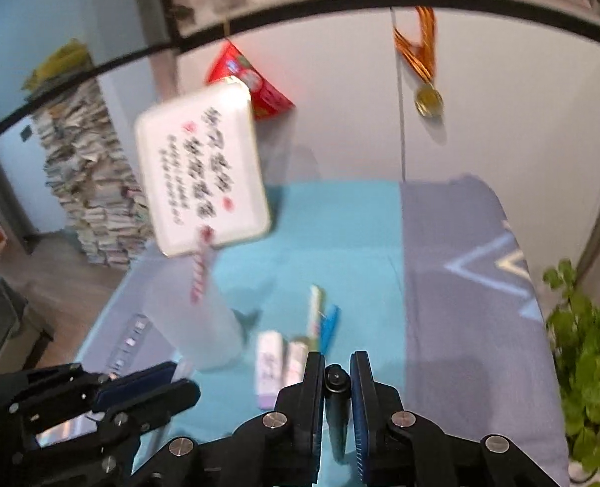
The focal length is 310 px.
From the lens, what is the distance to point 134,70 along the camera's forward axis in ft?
1.998

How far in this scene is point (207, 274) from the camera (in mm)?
261

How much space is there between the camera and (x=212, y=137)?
1.376 ft

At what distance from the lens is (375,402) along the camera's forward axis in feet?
0.261

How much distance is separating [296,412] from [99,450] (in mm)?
93

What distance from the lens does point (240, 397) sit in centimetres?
26.0

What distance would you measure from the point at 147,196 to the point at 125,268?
123.1 centimetres

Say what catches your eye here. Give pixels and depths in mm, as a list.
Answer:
- frosted cup [205, 329]: 257 mm
- dark pen [337, 399]: 104 mm

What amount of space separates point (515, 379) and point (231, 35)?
2.588ft

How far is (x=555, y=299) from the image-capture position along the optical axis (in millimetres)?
706

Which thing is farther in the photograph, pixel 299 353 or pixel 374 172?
pixel 374 172

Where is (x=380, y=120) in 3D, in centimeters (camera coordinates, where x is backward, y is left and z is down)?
(-60.9, -16.5, -26.9)

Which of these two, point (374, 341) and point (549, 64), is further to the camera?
point (549, 64)

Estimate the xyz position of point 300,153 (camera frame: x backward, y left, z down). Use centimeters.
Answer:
(-72.2, 0.1, -21.8)

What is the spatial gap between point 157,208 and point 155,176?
1.98 inches

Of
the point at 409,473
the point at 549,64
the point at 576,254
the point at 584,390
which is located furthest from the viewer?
the point at 576,254

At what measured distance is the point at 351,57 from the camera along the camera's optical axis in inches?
21.19

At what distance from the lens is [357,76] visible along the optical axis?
561 millimetres
